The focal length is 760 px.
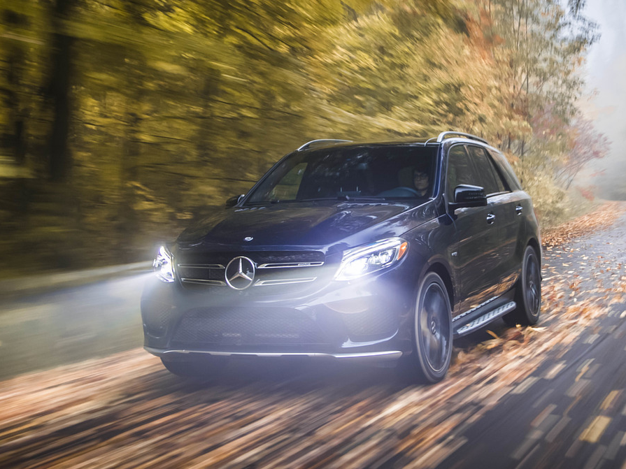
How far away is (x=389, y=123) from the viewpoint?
33.2 feet

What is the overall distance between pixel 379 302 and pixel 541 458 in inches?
54.6

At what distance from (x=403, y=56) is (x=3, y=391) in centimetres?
996

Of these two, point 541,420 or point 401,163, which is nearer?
point 541,420

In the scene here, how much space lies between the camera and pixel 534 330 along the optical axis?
24.0 feet

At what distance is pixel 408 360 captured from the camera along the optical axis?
16.2 feet

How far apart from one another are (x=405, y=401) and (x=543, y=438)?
1.02 m

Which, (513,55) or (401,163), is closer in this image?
(401,163)

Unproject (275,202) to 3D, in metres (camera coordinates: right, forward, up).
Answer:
(-0.30, 6.18, 0.26)

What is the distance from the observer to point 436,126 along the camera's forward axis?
14780 mm

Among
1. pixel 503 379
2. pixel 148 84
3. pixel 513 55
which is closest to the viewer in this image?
pixel 503 379

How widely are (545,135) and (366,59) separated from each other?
15.1 m

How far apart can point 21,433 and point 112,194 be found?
3545 mm

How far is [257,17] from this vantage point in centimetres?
765

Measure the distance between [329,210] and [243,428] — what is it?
1733 millimetres

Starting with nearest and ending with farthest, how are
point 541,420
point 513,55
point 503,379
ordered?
point 541,420, point 503,379, point 513,55

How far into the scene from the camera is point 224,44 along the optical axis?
6933 millimetres

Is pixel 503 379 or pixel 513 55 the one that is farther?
pixel 513 55

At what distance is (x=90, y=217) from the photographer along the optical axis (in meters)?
7.38

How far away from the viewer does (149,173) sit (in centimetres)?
821

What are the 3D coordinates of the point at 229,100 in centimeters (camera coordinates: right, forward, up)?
(-87, 786, 139)

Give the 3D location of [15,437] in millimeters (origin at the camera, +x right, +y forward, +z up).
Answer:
(-1741, 4456, -1189)

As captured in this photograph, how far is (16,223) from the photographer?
6298mm
